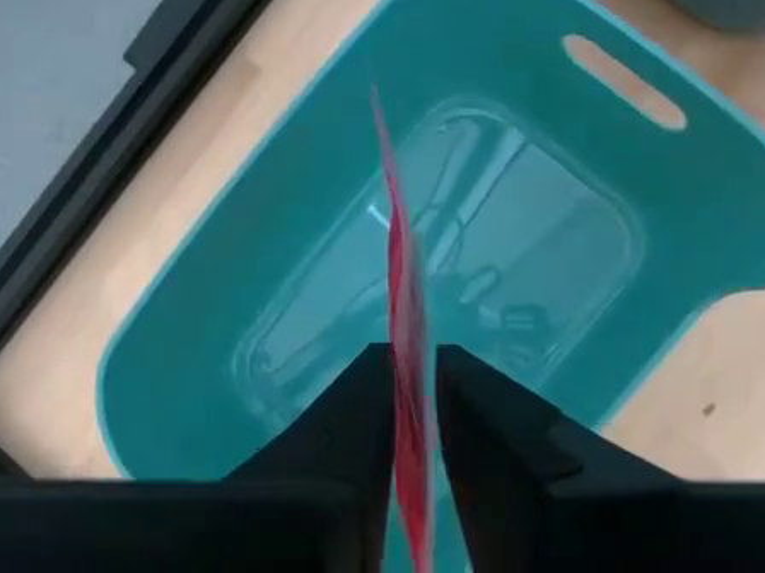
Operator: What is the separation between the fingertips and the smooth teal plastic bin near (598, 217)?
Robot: Distance is 15.6 centimetres.
